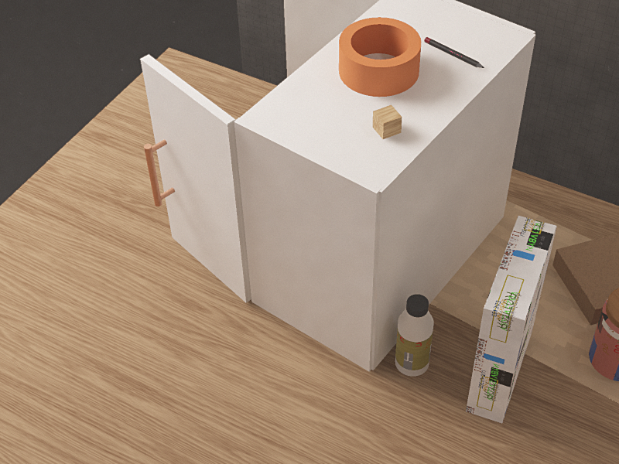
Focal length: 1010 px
Q: The cube at (387, 121) is how far from the camera?
A: about 1.24m
Q: In terms of distance from the camera, does point (34, 13) exceed the box at (509, 318)?
A: yes
Q: Give me the range from the camera to the pen at (453, 52).
A: about 1.36m
Q: Which is nearer to us in this shot, point (242, 159) or point (439, 289)?
A: point (242, 159)
Q: So how far away from us is point (395, 63) in this picture?
A: about 1.28m
